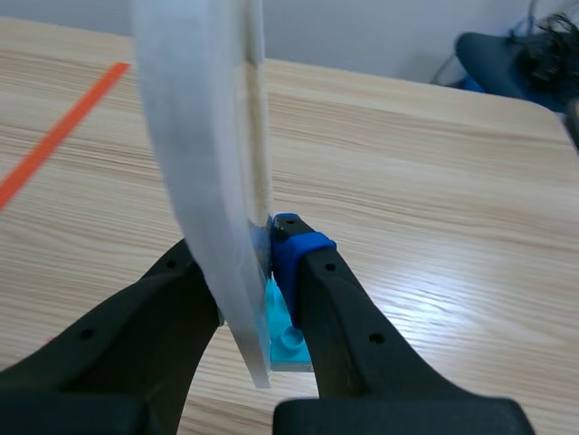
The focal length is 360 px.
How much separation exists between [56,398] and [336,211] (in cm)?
27.1

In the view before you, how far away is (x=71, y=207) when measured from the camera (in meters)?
0.286

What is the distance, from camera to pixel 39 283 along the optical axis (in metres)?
0.247

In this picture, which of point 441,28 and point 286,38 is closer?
point 286,38

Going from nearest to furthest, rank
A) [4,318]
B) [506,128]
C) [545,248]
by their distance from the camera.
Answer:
[4,318], [545,248], [506,128]

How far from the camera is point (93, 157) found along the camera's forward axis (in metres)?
0.321

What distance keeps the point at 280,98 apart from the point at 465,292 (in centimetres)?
27.1

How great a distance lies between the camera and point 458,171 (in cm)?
35.0

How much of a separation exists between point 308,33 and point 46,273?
98.4 centimetres

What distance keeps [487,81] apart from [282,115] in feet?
2.891

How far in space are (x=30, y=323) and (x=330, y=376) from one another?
0.790ft

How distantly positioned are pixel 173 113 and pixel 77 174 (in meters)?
0.314

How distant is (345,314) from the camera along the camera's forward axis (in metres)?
0.072

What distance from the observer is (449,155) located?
0.363 meters

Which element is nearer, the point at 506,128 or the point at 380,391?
the point at 380,391

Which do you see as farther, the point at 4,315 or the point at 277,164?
the point at 277,164

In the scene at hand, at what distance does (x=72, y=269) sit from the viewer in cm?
25.5

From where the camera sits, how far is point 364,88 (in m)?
0.420

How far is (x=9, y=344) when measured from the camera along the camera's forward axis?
0.725 feet

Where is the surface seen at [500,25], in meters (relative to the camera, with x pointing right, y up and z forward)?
(0.664, 0.614, 1.128)

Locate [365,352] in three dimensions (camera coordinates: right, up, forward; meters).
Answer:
(0.012, -0.024, 0.062)

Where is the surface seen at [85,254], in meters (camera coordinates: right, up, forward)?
(-0.157, -0.029, 0.263)

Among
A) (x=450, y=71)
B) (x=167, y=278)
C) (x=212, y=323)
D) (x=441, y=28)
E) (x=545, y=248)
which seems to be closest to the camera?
(x=167, y=278)
